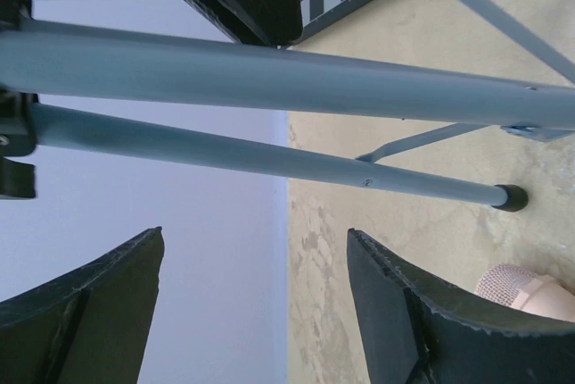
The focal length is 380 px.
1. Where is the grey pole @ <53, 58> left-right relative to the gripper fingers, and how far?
4.1cm to the left
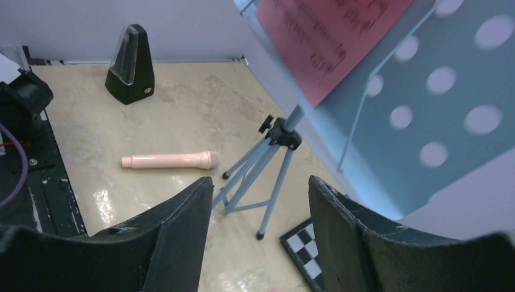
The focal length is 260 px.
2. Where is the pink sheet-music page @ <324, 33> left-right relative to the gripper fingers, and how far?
7.4cm to the right
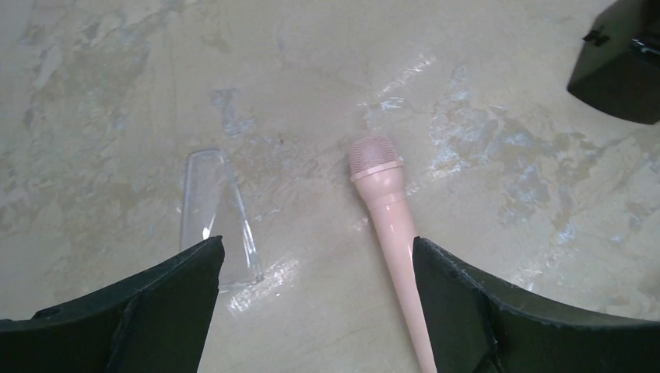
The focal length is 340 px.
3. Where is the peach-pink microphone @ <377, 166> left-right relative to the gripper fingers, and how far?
4.4cm to the right
